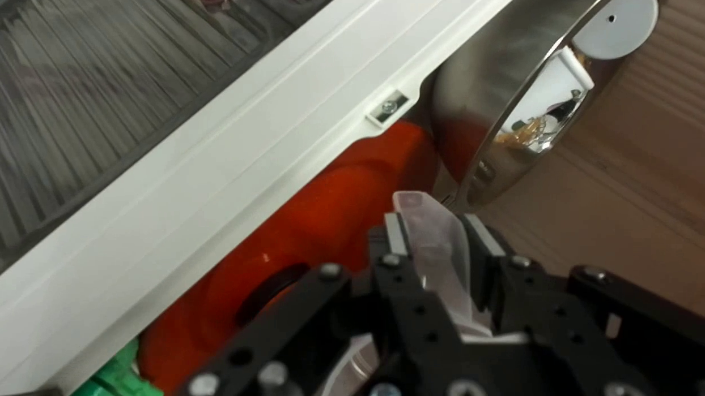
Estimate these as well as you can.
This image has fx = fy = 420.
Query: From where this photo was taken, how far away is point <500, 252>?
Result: About 13.7 cm.
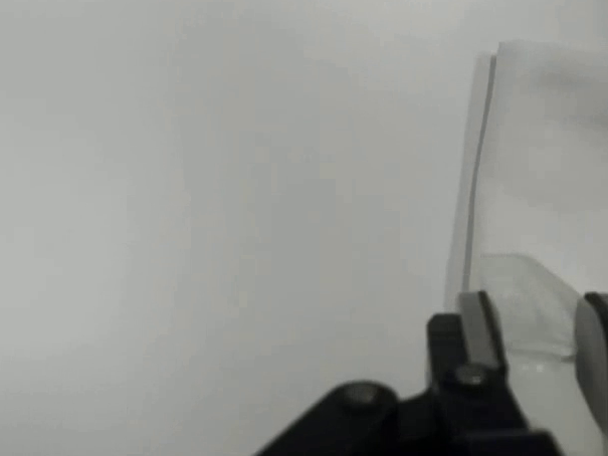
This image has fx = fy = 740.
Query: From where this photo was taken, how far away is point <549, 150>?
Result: About 37.7 cm.
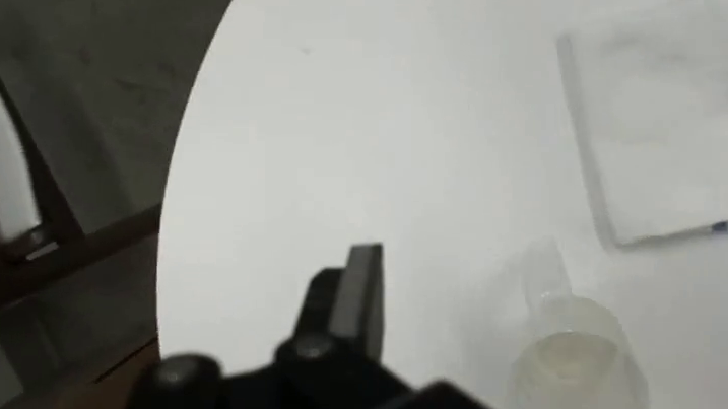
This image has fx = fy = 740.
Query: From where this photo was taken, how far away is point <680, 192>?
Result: About 45.3 cm.
